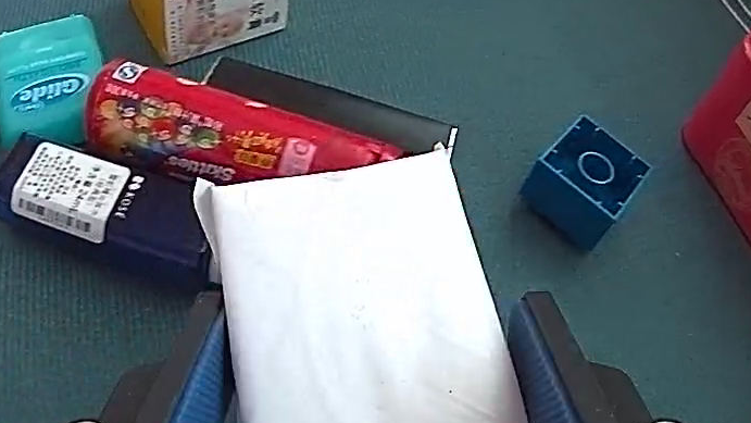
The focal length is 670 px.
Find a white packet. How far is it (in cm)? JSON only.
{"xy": [374, 369], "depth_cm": 10.6}
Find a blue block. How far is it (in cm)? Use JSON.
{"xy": [586, 178], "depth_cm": 20.4}
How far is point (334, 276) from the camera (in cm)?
11.5
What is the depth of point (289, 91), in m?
0.211
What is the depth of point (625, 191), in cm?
21.0
